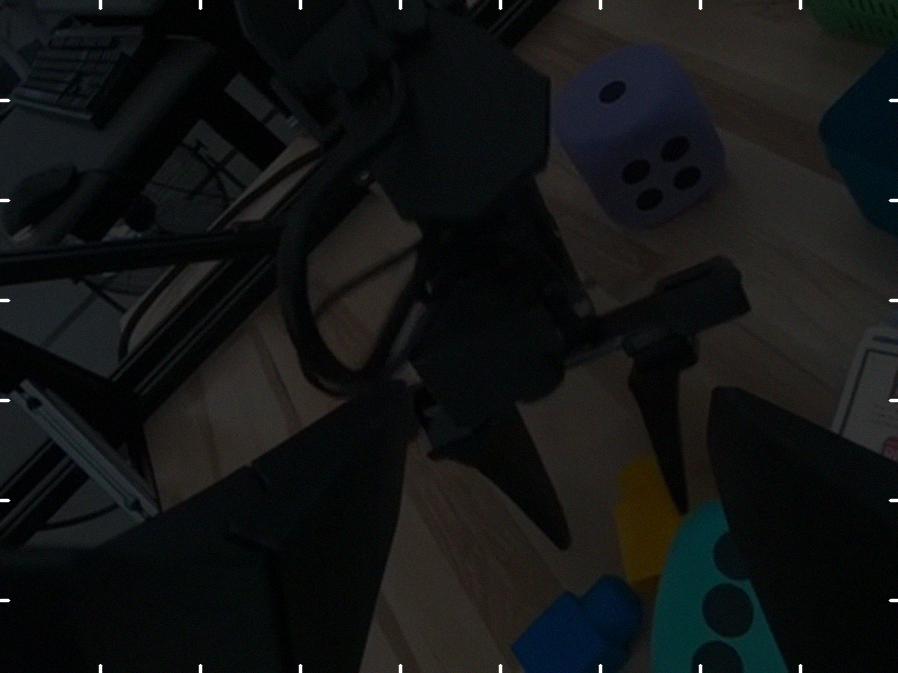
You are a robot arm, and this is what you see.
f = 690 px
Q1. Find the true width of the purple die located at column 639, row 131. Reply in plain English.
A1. The breadth of the purple die located at column 639, row 131 is about 7.8 centimetres.

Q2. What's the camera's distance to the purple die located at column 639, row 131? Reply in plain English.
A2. The purple die located at column 639, row 131 lies at roughly 38.0 centimetres from the camera.

